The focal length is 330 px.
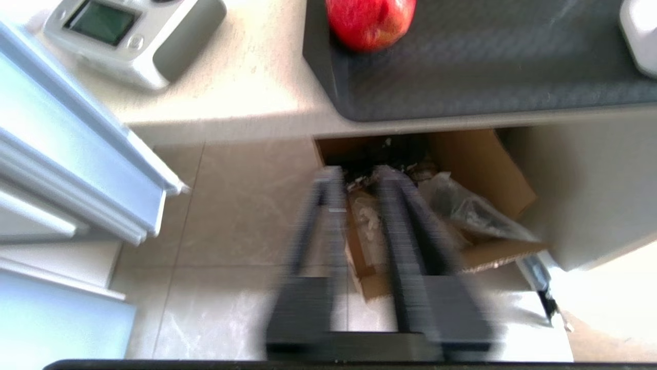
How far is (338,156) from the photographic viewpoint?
1.23 m

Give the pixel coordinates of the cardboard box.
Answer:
(487, 169)

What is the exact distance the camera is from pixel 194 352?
40.56 inches

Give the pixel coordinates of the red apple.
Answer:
(371,21)

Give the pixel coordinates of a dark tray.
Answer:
[462, 77]
